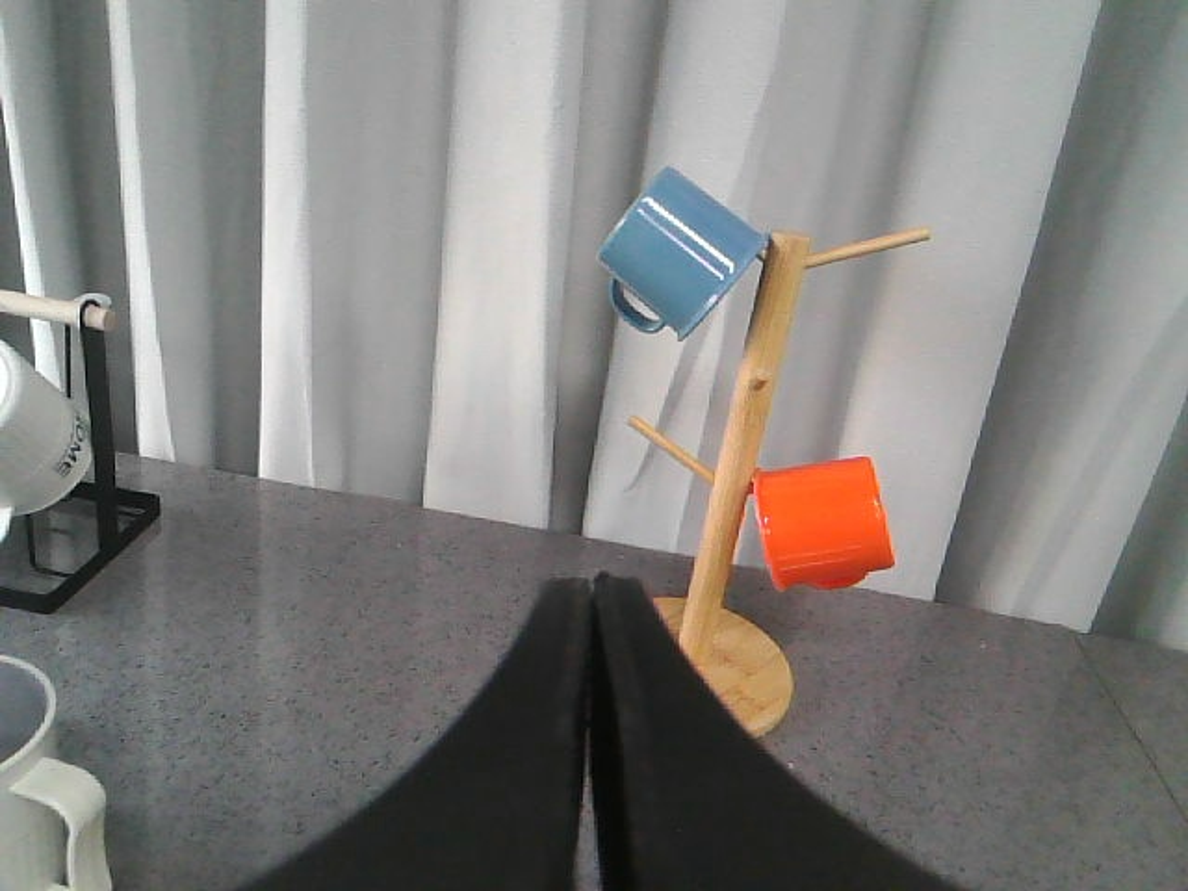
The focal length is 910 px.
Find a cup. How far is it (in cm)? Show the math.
Location: (678, 249)
Opposite edges: (622, 219), (721, 298)
Apparent size = sqrt((721 - 622)^2 + (298 - 219)^2) = 127 px
Physical size: about 6.6 cm
Distance from the camera = focal length * physical size / apparent size = 910 * 6.6 / 127 = 47.3 cm
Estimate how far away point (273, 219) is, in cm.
65.3
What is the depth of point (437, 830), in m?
0.062
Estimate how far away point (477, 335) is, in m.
0.687
